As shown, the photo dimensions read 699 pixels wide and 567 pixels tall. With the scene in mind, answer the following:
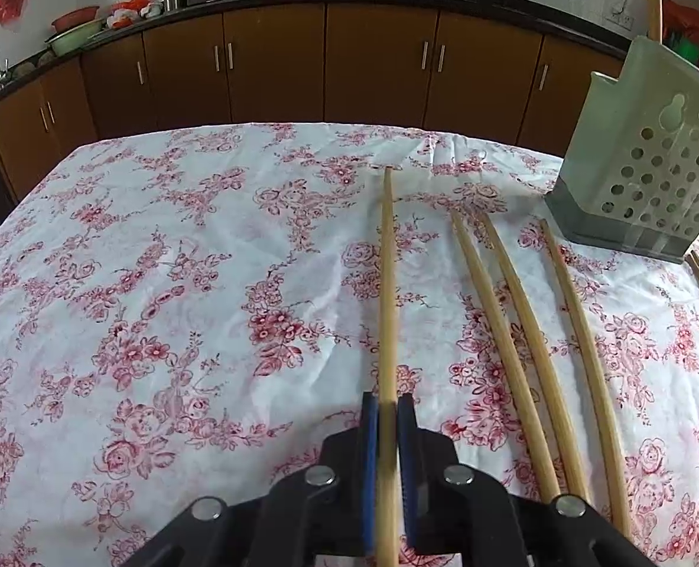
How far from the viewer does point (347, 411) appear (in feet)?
0.414

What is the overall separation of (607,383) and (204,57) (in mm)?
1508

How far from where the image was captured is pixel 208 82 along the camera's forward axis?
1.195 m

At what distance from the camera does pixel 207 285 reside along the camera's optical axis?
16.9 centimetres

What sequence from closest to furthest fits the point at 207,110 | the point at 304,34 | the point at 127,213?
1. the point at 127,213
2. the point at 304,34
3. the point at 207,110

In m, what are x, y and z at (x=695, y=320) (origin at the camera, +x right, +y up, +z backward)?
(0.230, -0.018, -0.159)

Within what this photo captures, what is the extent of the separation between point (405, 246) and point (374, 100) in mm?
1226

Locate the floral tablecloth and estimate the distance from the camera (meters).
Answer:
(150, 315), 0.155 meters

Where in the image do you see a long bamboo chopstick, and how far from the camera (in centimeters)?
(387, 298), 15.9 centimeters

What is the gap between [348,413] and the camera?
12.6 cm

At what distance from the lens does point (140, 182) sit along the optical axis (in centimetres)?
24.6

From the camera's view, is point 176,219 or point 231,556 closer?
point 231,556

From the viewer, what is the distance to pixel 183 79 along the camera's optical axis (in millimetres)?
1181

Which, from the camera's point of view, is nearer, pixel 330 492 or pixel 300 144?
pixel 330 492

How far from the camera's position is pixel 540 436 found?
0.113 m

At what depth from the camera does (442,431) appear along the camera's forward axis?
120 millimetres

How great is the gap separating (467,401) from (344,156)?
19.9cm

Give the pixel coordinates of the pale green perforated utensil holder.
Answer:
(659, 169)

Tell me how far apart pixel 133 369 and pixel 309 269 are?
9.6cm

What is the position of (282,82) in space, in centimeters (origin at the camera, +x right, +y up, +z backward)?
(-26.2, 75.2, -119.5)
